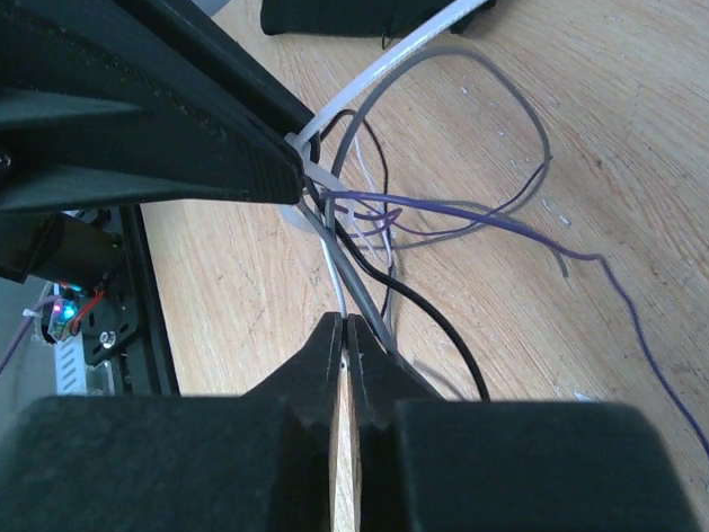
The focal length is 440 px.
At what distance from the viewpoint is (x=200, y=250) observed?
0.40 metres

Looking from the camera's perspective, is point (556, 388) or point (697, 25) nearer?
point (556, 388)

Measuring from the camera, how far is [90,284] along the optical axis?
415 millimetres

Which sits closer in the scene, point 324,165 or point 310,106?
point 324,165

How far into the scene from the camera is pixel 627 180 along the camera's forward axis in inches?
10.07

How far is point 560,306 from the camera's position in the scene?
247 millimetres

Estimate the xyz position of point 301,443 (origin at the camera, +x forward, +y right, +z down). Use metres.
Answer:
(0.043, -0.005, 0.018)

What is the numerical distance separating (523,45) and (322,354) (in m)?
0.32

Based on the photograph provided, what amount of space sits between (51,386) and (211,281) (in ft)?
0.65

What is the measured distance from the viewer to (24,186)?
0.10m

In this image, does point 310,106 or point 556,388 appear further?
point 310,106

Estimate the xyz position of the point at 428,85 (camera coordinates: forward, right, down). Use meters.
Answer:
(0.352, 0.059, -0.144)

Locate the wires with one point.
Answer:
(446,212)

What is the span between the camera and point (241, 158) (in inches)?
3.79

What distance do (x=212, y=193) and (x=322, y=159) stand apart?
0.28m

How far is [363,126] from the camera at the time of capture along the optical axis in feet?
1.21

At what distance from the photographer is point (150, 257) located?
17.15 inches

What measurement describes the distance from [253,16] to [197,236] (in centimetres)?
28.3
